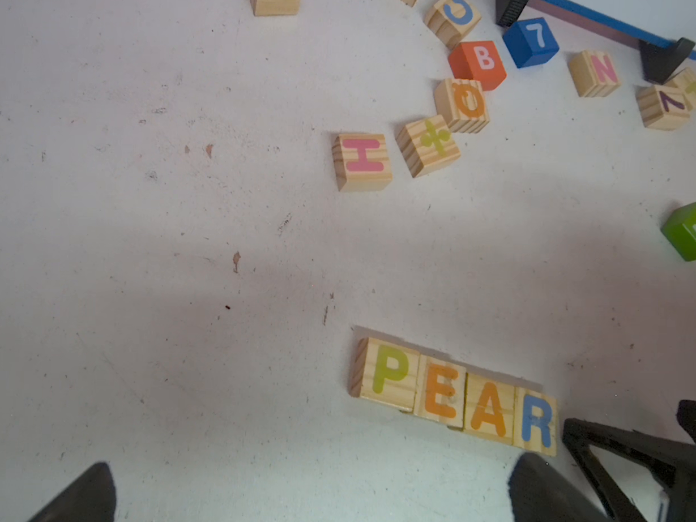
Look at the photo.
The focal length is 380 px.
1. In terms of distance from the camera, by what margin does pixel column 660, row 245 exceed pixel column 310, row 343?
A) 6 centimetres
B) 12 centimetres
B
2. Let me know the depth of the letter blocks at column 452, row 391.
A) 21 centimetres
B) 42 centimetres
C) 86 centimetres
A
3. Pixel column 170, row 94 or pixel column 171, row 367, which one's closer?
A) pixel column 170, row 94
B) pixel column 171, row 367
B
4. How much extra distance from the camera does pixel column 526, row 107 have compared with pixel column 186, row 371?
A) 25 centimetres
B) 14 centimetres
B
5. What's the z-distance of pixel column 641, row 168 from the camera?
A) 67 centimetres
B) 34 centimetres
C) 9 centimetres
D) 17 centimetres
B
